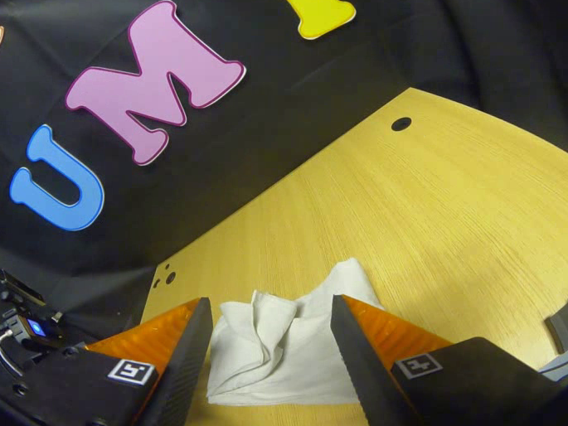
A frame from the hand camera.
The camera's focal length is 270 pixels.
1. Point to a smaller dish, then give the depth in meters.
The camera can't see the smaller dish from here.
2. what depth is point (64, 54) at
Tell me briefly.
The depth of point (64, 54) is 0.329 m.
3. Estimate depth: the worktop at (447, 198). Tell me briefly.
Measured from the camera, the worktop at (447, 198) is 0.391 m away.
